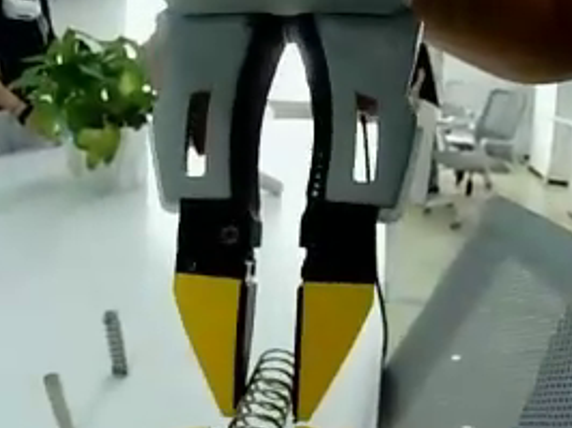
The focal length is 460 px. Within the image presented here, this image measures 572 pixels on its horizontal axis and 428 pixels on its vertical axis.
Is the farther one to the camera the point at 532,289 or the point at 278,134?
the point at 278,134

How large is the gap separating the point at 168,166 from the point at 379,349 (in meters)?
0.32

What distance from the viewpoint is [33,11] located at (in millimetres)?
1253

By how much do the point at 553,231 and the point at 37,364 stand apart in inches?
16.32

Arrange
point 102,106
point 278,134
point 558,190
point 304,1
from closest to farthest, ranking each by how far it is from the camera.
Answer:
point 304,1 < point 102,106 < point 278,134 < point 558,190

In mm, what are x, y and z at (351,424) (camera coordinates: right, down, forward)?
(49, 151, 301)

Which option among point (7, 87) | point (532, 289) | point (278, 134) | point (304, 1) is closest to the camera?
point (304, 1)

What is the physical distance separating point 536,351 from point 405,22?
19.3 centimetres

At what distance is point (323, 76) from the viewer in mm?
138

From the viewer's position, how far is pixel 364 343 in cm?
40.6

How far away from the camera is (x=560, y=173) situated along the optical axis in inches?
165.31

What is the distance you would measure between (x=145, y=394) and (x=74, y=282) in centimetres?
23.2

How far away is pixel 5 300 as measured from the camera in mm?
444

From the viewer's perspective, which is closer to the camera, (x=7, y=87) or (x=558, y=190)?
(x=7, y=87)

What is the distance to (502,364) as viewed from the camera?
244mm

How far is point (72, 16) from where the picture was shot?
5400mm

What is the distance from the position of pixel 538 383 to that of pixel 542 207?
4.17m

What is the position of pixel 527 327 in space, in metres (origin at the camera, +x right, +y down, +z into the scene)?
(0.144, 0.067, 0.237)

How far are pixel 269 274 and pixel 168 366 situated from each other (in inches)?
8.09

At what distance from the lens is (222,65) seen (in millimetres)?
137

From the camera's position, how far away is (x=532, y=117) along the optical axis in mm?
4552

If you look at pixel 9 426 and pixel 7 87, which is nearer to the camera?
pixel 9 426

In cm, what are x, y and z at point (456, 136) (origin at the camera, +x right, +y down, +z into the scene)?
(162.1, -73.1, 406.0)
